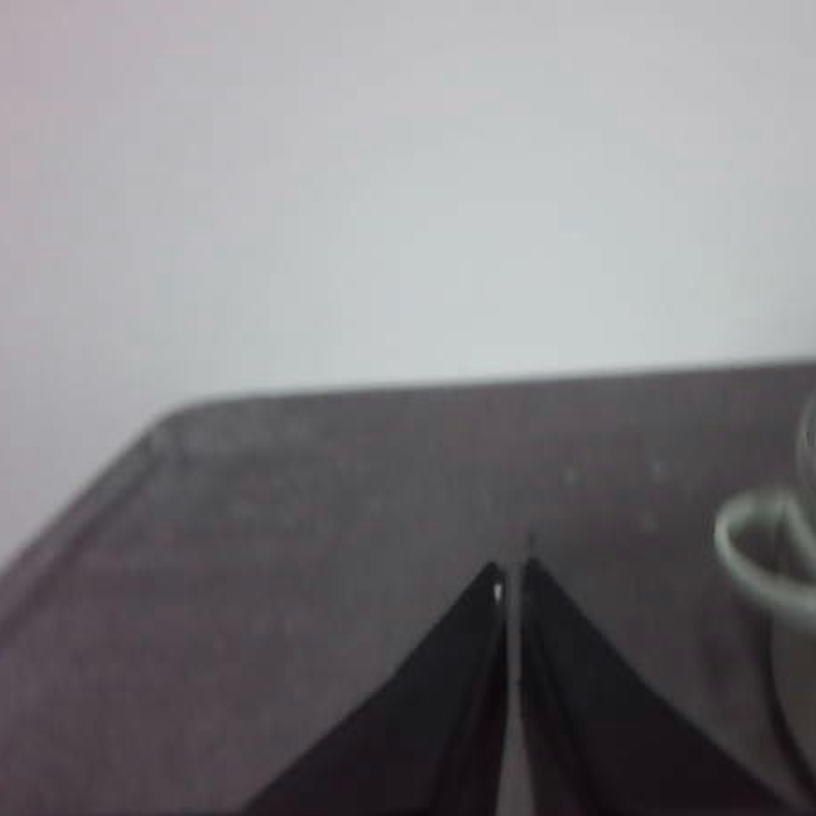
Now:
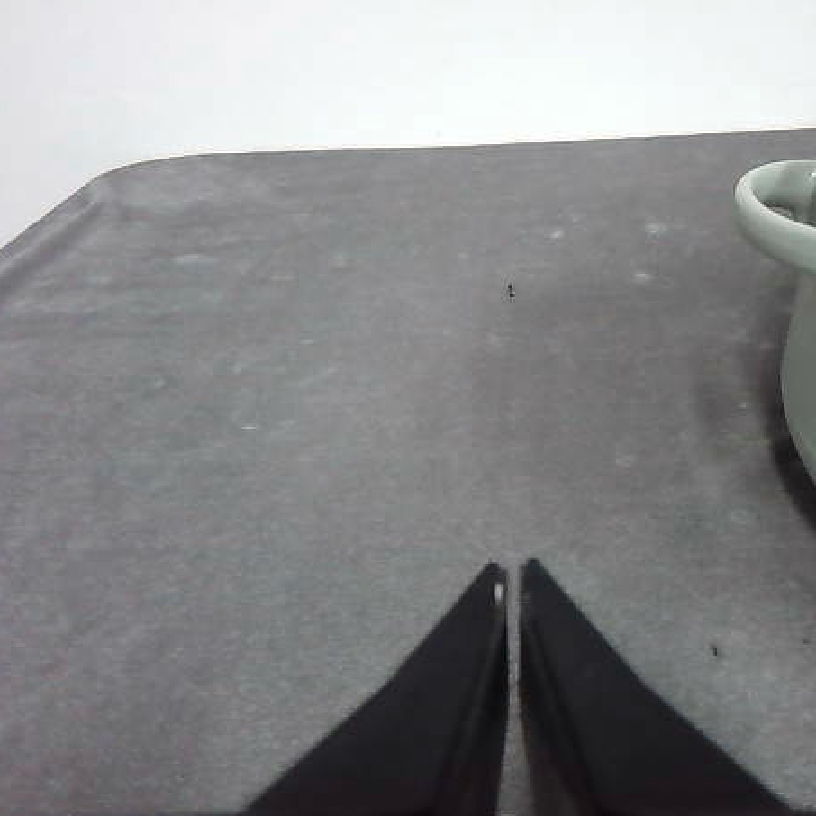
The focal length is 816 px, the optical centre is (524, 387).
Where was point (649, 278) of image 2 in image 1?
[654, 525]
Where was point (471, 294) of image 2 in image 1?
[495, 544]
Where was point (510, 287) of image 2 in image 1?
[530, 535]
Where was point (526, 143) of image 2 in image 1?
[540, 377]
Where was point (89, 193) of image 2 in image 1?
[151, 440]
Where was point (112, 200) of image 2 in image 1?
[172, 447]
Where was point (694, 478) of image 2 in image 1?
hidden
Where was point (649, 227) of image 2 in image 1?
[653, 470]
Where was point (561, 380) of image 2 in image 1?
hidden
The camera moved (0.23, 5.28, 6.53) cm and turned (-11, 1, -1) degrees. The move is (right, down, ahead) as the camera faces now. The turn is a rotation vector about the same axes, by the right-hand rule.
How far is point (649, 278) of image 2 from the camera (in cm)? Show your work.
In image 1: (654, 525)
Lens distortion: small
Without the rotation = (654, 525) rotated by (11, -1, 1) degrees = (637, 369)
Disparity in y = 369 − 278 = 91 px
Pixels from centre = 369 − 387 = -18 px
Depth = (focal length × move down − pixels from centre × move ahead) / disparity = (816 × 5.28 − (-18) × 6.53) / 91 = (4308.48 − (-117.54)) / 91 = 4426.02 / 91 = 48.6 cm
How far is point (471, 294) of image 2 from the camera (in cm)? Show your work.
In image 1: (495, 544)
Lens distortion: small
Without the rotation = (495, 544) rotated by (11, -1, 1) degrees = (480, 385)
Disparity in y = 385 − 294 = 91 px
Pixels from centre = 385 − 387 = -2 px
Depth = (focal length × move down − pixels from centre × move ahead) / disparity = (816 × 5.28 − (-2) × 6.53) / 91 = (4308.48 − (-13.06)) / 91 = 4321.54 / 91 = 47.5 cm
